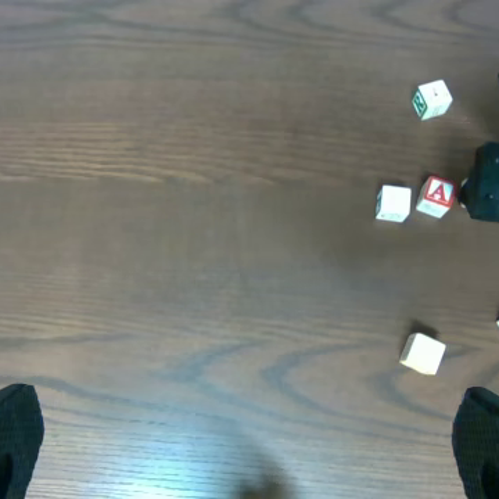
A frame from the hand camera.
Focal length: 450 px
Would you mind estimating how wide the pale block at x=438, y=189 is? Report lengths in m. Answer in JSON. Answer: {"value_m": 0.036}
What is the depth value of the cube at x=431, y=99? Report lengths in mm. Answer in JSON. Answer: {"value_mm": 510}
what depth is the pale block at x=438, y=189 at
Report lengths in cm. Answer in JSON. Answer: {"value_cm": 47.8}
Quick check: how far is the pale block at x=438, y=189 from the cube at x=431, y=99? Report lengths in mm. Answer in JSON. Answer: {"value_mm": 112}
